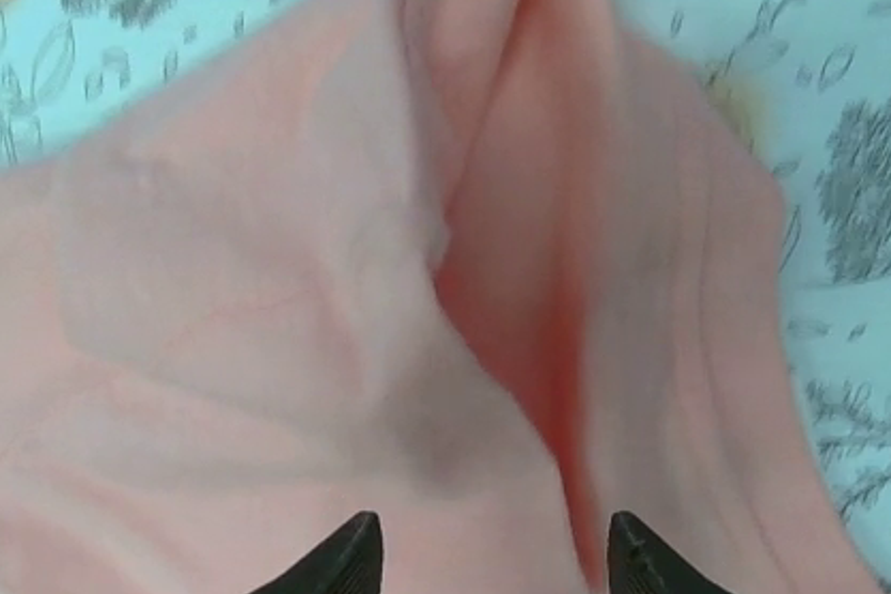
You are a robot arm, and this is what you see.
**How far are the pincers' tips from the pink cloth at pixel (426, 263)? No need to be exact. Reply in plain English.**
0.07 meters in a straight line.

